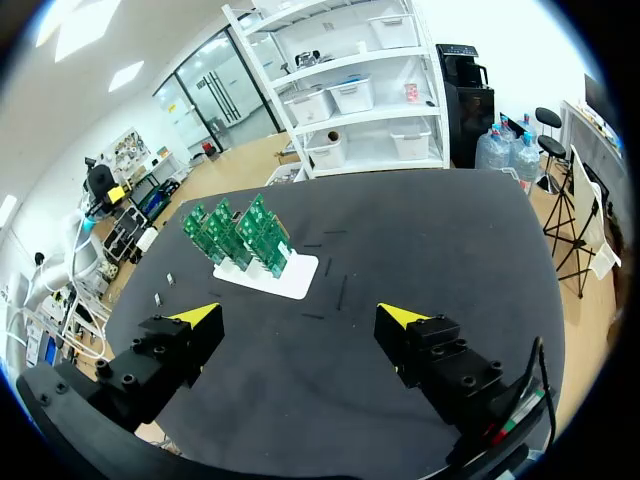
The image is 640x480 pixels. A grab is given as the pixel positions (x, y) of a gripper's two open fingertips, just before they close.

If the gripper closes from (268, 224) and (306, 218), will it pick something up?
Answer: No

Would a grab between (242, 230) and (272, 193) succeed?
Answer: No

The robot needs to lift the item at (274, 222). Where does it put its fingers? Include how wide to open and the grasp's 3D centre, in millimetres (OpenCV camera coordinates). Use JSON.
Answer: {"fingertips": [[240, 249], [272, 206]], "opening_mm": 78, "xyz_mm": [-66, -9, 277]}

